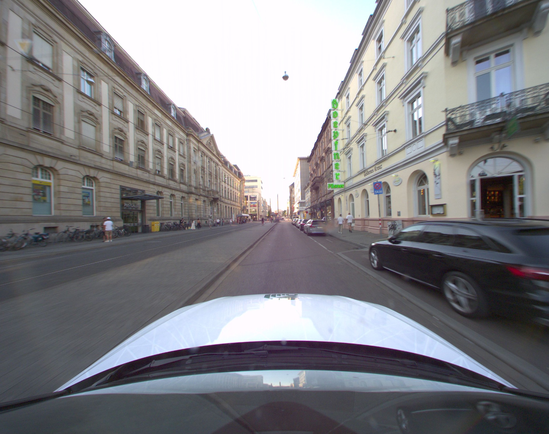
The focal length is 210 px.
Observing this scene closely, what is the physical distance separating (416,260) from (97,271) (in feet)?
27.8

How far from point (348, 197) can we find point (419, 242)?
19.3 metres

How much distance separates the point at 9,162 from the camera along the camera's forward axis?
12.7 meters

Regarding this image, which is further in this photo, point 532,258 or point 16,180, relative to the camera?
point 16,180

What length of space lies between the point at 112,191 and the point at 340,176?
2390cm

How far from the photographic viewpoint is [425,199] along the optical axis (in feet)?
37.0

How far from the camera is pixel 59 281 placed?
16.9 ft

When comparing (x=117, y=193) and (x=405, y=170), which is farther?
(x=117, y=193)

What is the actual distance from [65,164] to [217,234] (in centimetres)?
1273

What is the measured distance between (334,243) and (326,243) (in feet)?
1.79

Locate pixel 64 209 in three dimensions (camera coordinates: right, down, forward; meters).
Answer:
(-16.48, -0.46, 15.87)

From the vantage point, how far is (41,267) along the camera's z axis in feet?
23.0

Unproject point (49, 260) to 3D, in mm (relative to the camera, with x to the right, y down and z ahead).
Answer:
(-9338, 1793, 8371)

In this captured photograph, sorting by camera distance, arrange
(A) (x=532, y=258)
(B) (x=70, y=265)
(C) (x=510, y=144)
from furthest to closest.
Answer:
(C) (x=510, y=144)
(B) (x=70, y=265)
(A) (x=532, y=258)

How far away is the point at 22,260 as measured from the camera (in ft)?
26.9

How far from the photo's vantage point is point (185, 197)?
3595 centimetres

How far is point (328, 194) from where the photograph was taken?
31906 millimetres

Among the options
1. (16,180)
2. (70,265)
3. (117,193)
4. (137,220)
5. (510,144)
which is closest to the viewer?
(70,265)

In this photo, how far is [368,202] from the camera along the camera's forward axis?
62.0 feet

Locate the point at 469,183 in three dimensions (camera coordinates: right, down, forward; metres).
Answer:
(8.30, -1.38, 8.93)

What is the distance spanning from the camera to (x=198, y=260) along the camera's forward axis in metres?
6.87

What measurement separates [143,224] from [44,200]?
1022cm

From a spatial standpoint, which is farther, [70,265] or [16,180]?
[16,180]
